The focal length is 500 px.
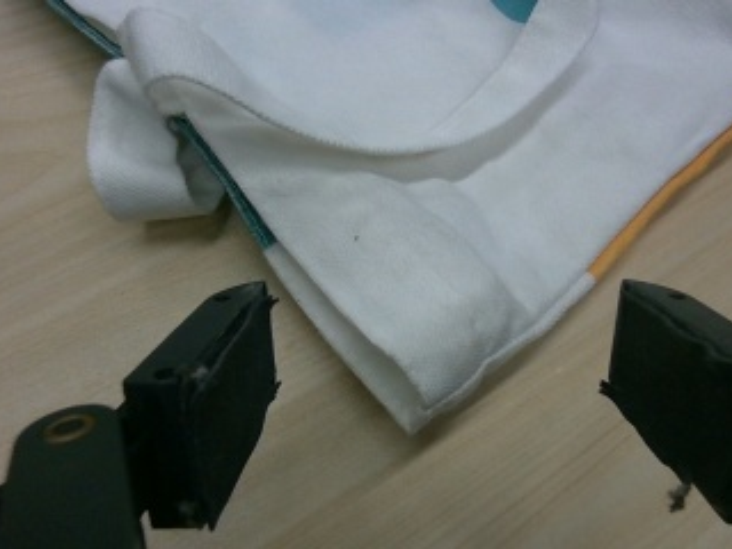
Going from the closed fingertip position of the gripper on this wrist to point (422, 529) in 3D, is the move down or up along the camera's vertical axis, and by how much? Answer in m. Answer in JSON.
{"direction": "down", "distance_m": 0.059}

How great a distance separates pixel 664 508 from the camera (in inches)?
5.21

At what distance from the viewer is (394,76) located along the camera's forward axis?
0.583 ft

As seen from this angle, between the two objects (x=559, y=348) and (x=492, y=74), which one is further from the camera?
(x=492, y=74)

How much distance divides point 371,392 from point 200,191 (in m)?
0.08

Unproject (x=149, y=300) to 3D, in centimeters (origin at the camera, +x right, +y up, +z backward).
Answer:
(-6.2, -0.8, -14.7)

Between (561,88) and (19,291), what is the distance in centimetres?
19.0

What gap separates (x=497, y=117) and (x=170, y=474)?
0.15m

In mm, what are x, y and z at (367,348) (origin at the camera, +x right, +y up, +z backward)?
(1, -21, -141)

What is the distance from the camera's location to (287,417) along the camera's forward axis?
13.7 cm

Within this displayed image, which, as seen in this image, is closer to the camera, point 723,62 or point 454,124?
point 454,124

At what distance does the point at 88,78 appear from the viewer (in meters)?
0.17

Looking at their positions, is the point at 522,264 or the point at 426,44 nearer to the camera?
the point at 522,264

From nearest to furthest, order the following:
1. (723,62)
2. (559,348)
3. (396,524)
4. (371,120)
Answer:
(396,524) < (559,348) < (371,120) < (723,62)

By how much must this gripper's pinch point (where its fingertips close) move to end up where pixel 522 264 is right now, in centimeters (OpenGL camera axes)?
(3.2, 1.1, -4.6)

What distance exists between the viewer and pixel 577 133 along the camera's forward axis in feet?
0.59

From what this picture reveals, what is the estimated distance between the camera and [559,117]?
0.18m

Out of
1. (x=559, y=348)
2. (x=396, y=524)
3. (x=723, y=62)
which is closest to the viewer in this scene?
(x=396, y=524)

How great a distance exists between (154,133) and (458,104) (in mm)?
101

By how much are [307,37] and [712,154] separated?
158 millimetres

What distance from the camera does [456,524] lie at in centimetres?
12.8

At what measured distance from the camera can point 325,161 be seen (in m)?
0.16

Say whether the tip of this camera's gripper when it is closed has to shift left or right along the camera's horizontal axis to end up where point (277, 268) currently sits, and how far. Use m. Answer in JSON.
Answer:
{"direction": "left", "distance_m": 0.044}

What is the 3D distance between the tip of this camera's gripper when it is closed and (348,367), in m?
0.04

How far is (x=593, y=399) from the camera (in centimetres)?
14.3

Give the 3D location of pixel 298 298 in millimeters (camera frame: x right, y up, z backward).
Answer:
(-19, -7, -146)

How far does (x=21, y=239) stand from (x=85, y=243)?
18 millimetres
